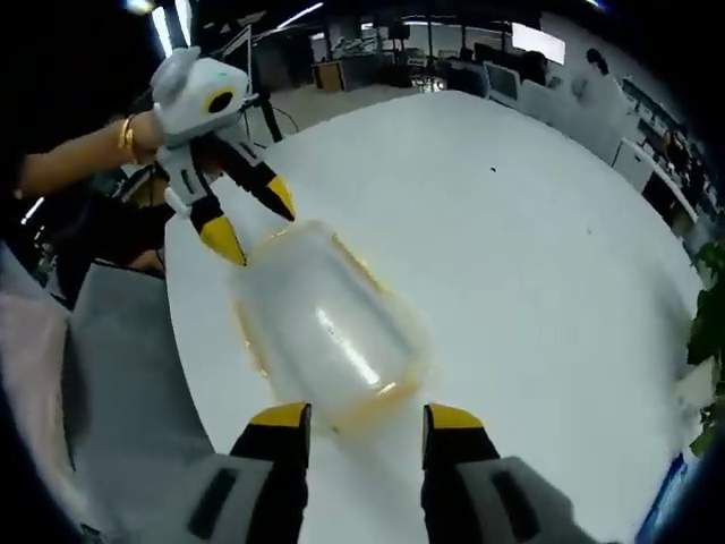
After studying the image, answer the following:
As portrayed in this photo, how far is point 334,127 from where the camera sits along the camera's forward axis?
0.528 meters

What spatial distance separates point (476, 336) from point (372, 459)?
15.3cm

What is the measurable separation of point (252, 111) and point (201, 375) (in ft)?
16.362

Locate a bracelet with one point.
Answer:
(125,136)

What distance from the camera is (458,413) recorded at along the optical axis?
3.64 inches

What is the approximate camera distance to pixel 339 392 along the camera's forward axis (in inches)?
8.16

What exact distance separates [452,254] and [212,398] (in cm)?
33.1

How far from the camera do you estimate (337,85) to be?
3117 millimetres

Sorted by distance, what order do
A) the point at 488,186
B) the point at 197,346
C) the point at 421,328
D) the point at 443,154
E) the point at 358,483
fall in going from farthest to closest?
the point at 443,154, the point at 488,186, the point at 197,346, the point at 421,328, the point at 358,483

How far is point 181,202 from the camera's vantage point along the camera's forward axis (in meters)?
0.136

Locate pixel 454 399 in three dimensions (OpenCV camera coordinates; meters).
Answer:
(0.082, 0.099, 0.189)

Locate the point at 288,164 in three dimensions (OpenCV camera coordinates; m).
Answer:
(-0.161, -0.266, 0.440)

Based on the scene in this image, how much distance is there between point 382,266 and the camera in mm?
272

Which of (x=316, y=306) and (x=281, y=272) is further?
(x=281, y=272)

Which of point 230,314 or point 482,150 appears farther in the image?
point 482,150

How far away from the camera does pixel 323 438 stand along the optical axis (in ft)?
0.610

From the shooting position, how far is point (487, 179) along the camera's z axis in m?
0.339

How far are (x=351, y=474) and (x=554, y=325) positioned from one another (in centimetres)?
25.9
